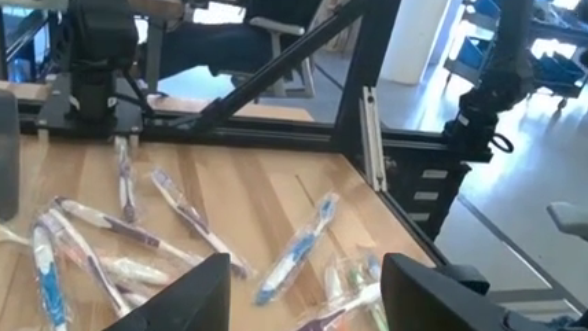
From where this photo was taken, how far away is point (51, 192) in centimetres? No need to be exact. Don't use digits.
Forty-four centimetres.
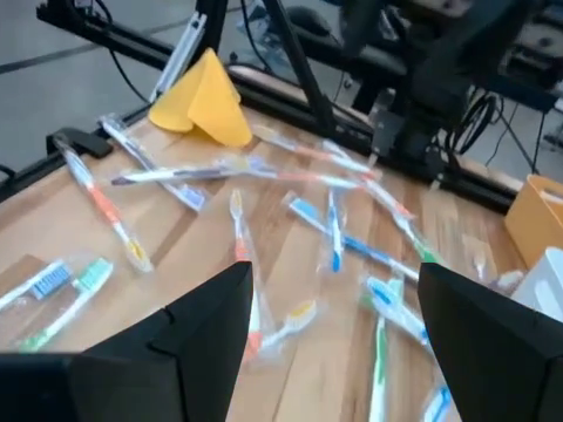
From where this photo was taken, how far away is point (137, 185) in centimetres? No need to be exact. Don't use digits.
Thirty-nine centimetres.
